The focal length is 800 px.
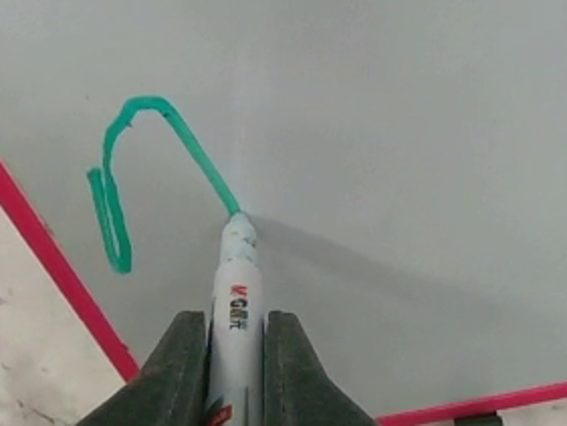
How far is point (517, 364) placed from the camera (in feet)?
0.714

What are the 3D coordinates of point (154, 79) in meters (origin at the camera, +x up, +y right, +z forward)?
(0.027, -0.026, 0.159)

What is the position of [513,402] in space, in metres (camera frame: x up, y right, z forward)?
(-0.055, 0.067, 0.229)

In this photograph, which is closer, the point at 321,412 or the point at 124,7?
the point at 321,412

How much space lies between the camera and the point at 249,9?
0.149 m

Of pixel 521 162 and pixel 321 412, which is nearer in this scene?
pixel 321 412

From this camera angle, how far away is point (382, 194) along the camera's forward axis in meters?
0.178

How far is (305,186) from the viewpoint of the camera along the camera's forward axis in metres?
0.177

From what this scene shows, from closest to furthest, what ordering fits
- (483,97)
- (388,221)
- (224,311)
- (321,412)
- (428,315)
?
(321,412) < (224,311) < (483,97) < (388,221) < (428,315)

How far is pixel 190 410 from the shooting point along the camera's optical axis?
3.97 inches

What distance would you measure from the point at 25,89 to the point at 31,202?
1.20 inches

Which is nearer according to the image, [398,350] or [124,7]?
[124,7]

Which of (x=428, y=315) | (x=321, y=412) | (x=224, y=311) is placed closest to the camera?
(x=321, y=412)

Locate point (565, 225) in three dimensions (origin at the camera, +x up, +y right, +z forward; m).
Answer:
(-0.003, 0.065, 0.184)

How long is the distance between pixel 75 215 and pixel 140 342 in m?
0.046

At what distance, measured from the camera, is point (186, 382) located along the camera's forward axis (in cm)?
10.7

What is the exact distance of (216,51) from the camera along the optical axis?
0.509 ft

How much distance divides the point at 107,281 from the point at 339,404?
0.111m

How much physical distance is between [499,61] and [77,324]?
0.192 m

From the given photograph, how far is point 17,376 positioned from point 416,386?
153 millimetres

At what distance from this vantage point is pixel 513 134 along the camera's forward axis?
167mm

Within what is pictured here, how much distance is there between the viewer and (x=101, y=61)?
0.515 ft

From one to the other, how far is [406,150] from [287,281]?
0.047 meters
